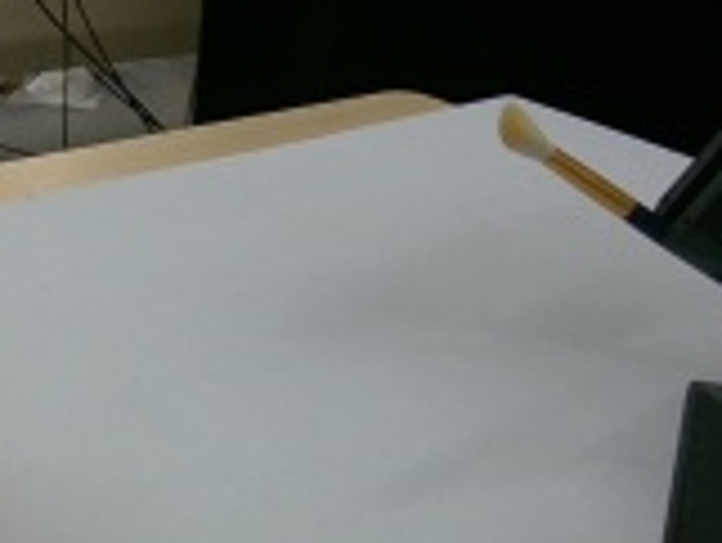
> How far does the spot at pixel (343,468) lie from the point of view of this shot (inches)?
It's roughly 12.5 in from the lens.
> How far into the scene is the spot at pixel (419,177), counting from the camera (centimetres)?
That's 57.8 cm.
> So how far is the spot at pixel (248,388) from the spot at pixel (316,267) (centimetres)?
Best guess: 11.0 cm.
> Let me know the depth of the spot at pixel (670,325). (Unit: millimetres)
450 mm or so.
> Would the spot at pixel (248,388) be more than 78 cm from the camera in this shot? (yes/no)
no
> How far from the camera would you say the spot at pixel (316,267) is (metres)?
About 0.451 m from the camera.
